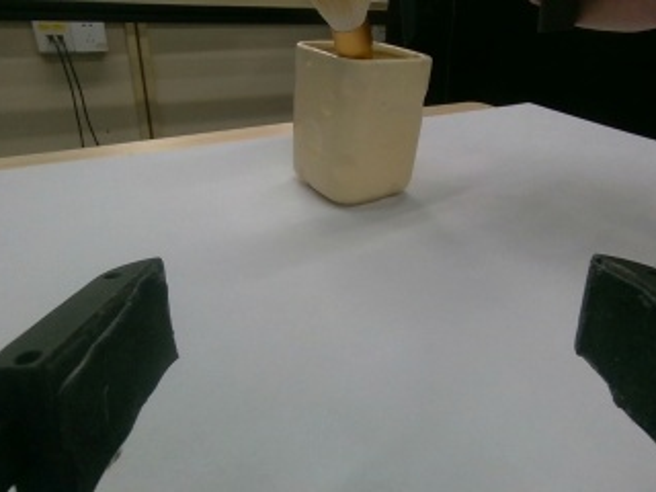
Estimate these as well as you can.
What's the distance between the cup located at (359, 124) and pixel (160, 445)?
Options: 0.230 m | 0.111 m | 0.054 m
0.230 m
What's the distance between pixel (230, 156) and pixel (517, 326)?
Options: 0.499 m | 0.298 m | 1.403 m | 0.837 m
0.298 m
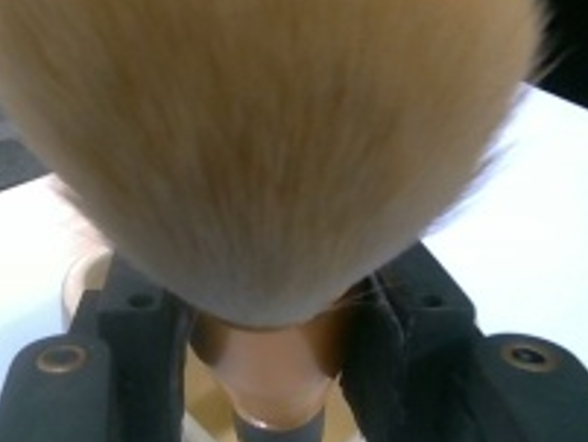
What's the distance between pixel (232, 171) and pixel (548, 100)?
Options: 1.738 m | 0.790 m | 0.533 m | 1.172 m
0.533 m
What's the distance between the fluffy brush located at (244, 86) and pixel (487, 358)?
Options: 0.090 m | 0.042 m
0.042 m
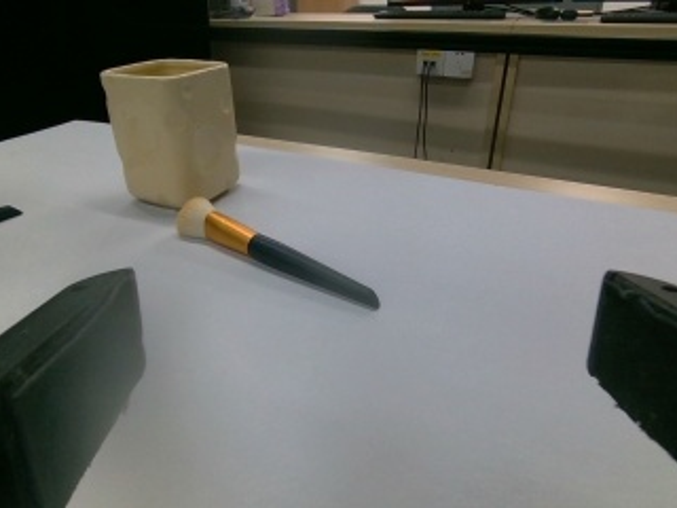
What's the distance between pixel (612, 47) and pixel (502, 53)?
Options: 0.274 m | 0.177 m
0.274 m
What's the distance between the cup located at (174, 128) and pixel (161, 147), in m?
0.019 m.
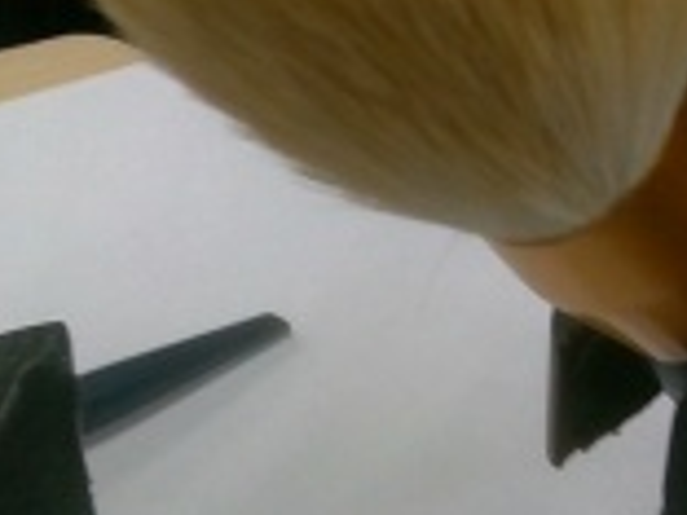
What's the distance between pixel (645, 257) and pixel (248, 442)?
Options: 0.228 m | 0.143 m
0.228 m
What's the distance between pixel (134, 297) and pixel (557, 442)?
Options: 0.075 m | 0.255 m | 0.138 m
0.255 m
